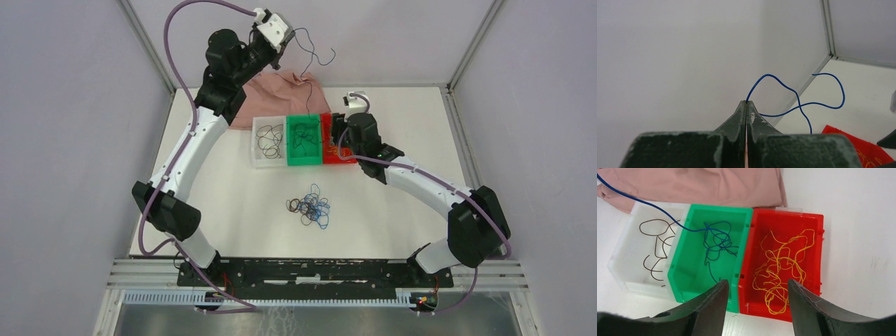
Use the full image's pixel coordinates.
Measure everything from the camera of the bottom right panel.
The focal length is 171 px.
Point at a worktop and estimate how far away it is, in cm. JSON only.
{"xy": [868, 246], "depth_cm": 33.5}
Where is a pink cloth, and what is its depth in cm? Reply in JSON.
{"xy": [711, 183], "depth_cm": 40.8}
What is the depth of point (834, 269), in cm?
32.9
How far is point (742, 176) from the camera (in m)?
0.408
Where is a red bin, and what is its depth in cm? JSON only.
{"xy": [789, 213], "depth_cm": 28.8}
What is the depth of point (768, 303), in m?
0.277
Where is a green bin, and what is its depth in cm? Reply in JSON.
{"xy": [718, 208], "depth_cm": 30.9}
